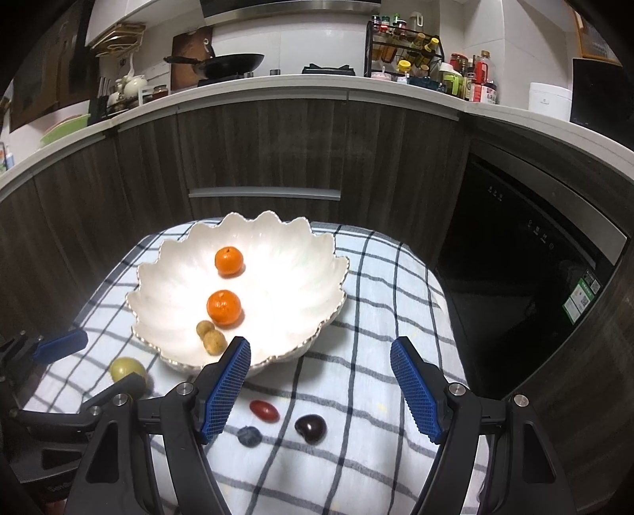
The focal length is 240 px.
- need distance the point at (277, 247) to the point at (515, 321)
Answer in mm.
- 517 millimetres
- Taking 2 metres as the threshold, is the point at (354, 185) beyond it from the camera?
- no
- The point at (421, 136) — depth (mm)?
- Somewhere near 625 millimetres.
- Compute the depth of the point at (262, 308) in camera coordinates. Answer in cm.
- The point at (262, 308) sits about 31.1 centimetres away.
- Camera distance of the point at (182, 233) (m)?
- 0.455 metres or so.
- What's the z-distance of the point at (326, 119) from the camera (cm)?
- 63.0 centimetres from the camera.
